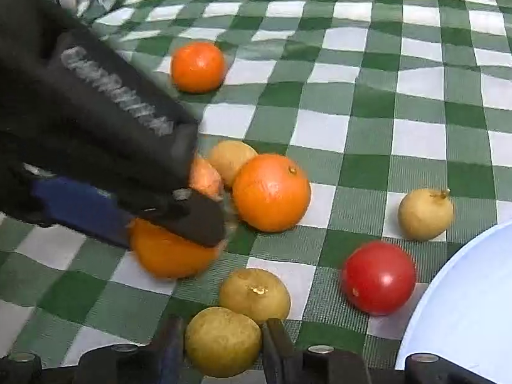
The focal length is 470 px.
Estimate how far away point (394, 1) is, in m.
0.39
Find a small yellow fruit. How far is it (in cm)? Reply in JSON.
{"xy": [222, 339], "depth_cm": 13.3}
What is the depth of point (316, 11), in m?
0.40
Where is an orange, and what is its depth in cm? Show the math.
Position in the image: (271, 189)
Endpoints: (239, 170), (303, 215)
Size in the image = √((303 - 239)² + (215 - 170)²) = 78 px
True size ≈ 3.9 cm
Depth = focal length × true size / size in the image = 470 × 3.9 / 78 = 23.5 cm
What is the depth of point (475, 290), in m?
0.17
